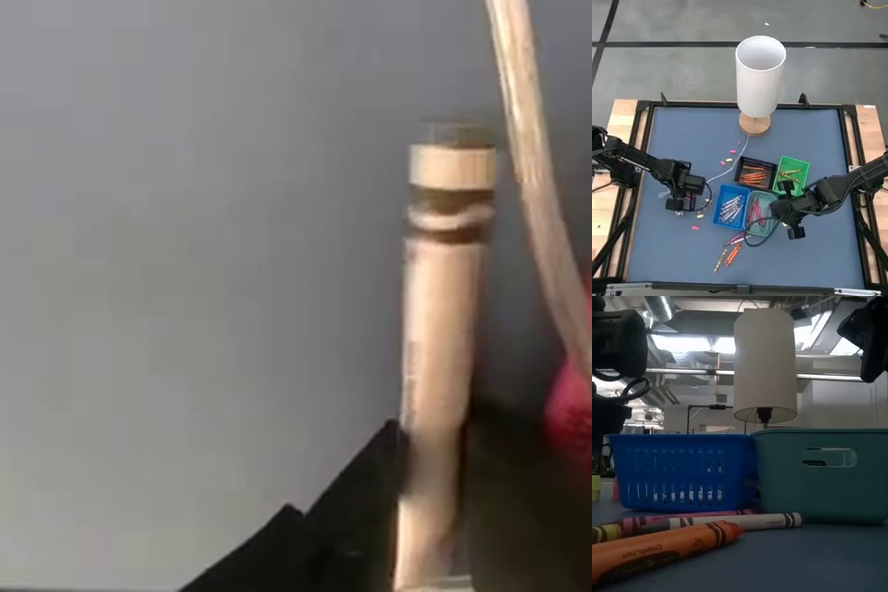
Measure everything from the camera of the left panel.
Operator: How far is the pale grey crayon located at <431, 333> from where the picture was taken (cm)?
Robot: Its depth is about 9.3 cm.
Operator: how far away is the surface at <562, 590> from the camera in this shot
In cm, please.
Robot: Estimated at 6.8 cm.
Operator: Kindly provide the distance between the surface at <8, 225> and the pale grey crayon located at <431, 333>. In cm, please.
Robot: It comes to 5.8 cm.
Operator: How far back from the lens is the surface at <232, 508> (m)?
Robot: It's roughly 0.116 m from the lens.
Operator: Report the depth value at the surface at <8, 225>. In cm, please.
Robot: Close to 10.6 cm.
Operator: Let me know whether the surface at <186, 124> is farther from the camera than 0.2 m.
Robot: no
